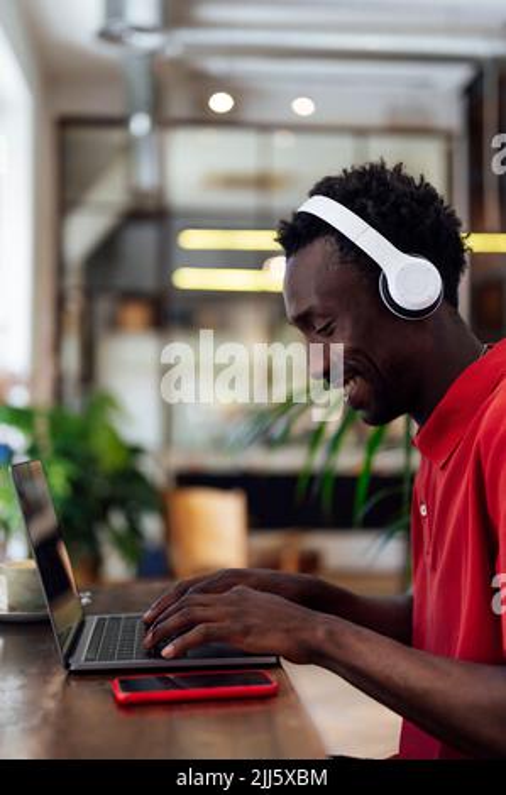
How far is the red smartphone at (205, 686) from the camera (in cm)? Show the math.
Edges: (112, 691), (277, 682)
Actual size across the line of sight ≈ 14.7 cm
Size in the image = sqrt((277 - 112)^2 + (691 - 682)^2) = 165 px
Focal length ≈ 1000 px
Distance from the camera = focal length * actual size / size in the image = 1000 * 14.7 / 165 = 89.1 cm
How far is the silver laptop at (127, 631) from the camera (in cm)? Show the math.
Edges: (15, 463), (262, 666)
Actual size across the line of sight ≈ 34.7 cm
Size in the image = sqrt((262 - 15)^2 + (666 - 463)^2) = 320 px
Distance from the camera = focal length * actual size / size in the image = 1000 * 34.7 / 320 = 108.4 cm
